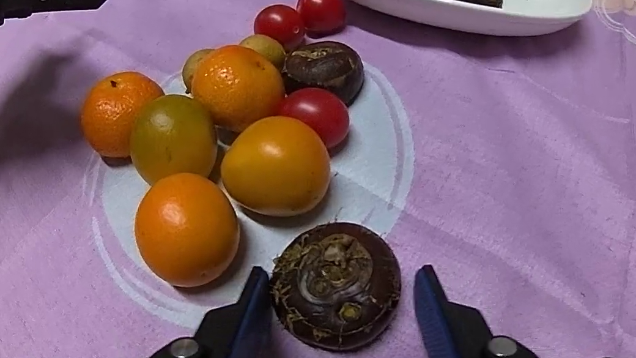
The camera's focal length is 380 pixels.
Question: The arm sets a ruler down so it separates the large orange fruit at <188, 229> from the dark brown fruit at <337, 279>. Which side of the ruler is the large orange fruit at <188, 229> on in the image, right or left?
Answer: Left.

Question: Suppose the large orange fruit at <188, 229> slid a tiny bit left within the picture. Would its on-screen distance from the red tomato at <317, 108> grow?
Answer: Yes.

